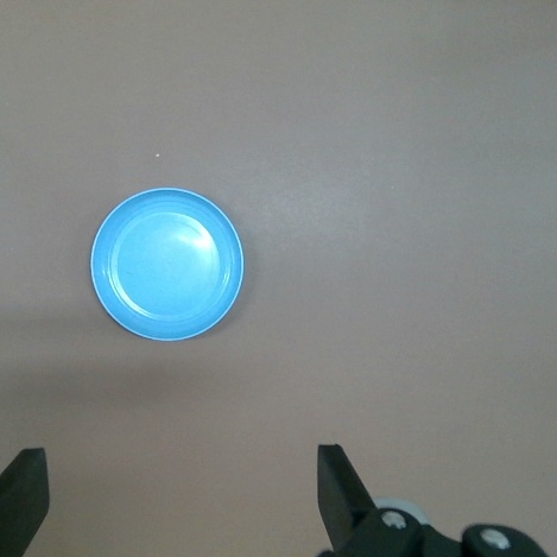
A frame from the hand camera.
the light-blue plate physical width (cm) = 19.6
